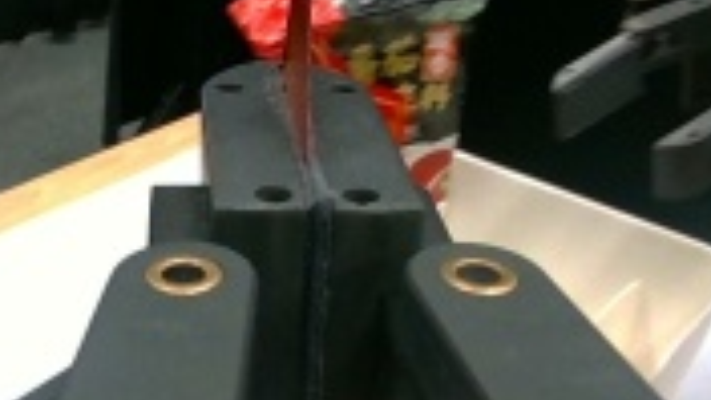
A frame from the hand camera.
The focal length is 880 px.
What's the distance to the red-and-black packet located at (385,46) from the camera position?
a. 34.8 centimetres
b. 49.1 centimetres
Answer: b
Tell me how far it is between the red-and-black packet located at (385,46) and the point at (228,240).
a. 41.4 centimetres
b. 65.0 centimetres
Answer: a
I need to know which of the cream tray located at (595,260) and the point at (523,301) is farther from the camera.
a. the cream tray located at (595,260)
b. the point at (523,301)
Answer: a
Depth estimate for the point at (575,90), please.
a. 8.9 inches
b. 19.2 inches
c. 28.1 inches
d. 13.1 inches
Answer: d
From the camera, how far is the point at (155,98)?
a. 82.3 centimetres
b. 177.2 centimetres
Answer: b
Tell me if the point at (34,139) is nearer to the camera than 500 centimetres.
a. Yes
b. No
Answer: a
